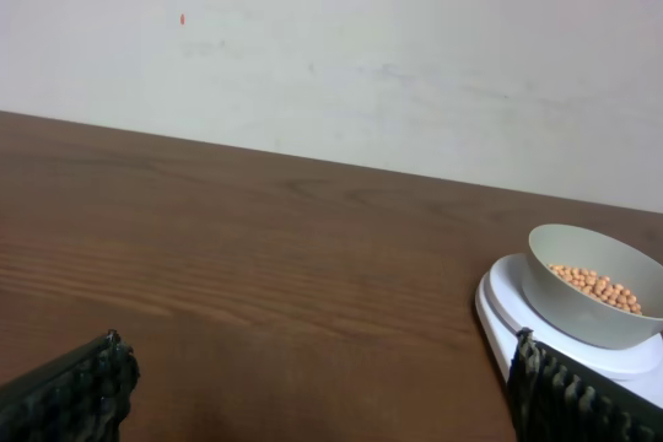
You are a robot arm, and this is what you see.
what's the in-plane offset to the scale at (640, 367) from the tool tip's line
I need it in m. Answer in a sentence.
Answer: Move 0.237 m right and 0.158 m down.
distance camera the bowl at (572, 246)
I need it in m. Answer in a sentence.
Answer: Its depth is about 0.364 m.
The scale at (640, 367): still ahead of the fingertips after they advance 0.07 m in the direction they face?
Answer: yep
